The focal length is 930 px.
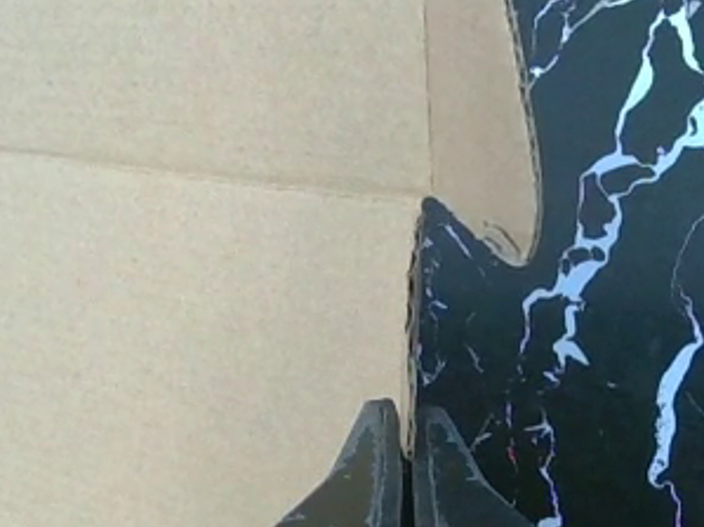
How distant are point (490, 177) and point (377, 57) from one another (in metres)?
0.03

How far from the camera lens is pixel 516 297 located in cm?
32.5

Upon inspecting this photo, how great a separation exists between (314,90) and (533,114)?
0.663 ft

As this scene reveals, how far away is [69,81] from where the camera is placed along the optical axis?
0.19 metres

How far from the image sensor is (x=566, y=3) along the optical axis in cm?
36.4

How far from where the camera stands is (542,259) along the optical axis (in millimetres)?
326

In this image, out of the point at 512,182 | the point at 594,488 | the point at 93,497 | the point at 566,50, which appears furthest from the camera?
the point at 566,50

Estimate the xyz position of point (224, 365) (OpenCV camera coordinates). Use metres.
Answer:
(-0.026, 0.021, 0.191)

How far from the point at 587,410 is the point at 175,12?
0.630 feet

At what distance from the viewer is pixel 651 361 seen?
0.30m

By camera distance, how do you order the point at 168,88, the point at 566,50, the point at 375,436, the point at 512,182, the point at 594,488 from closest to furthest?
the point at 375,436 → the point at 512,182 → the point at 168,88 → the point at 594,488 → the point at 566,50

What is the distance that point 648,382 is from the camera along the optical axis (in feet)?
0.96

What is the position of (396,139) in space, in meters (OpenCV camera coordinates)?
(0.008, -0.021, 0.162)

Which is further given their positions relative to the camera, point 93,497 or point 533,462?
point 533,462

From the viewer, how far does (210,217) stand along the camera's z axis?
0.19 metres

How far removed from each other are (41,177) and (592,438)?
187 mm

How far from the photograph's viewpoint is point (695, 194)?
31.1 centimetres

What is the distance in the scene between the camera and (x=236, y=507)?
19.1 centimetres

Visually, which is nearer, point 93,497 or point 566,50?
point 93,497

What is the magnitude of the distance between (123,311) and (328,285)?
51mm

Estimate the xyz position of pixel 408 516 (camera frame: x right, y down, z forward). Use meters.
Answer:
(0.006, 0.027, 0.098)

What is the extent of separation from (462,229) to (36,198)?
0.580 feet

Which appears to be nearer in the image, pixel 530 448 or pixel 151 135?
pixel 151 135
